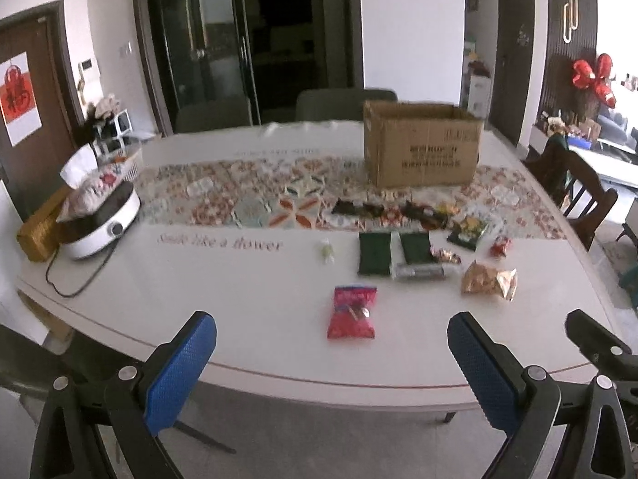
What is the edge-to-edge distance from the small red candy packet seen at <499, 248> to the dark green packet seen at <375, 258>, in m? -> about 0.166m
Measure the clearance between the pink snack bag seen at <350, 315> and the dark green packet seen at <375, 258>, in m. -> about 0.037m
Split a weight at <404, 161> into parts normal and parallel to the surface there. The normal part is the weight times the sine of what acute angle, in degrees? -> about 1 degree
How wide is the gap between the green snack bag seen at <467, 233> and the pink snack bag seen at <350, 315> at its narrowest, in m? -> about 0.169m
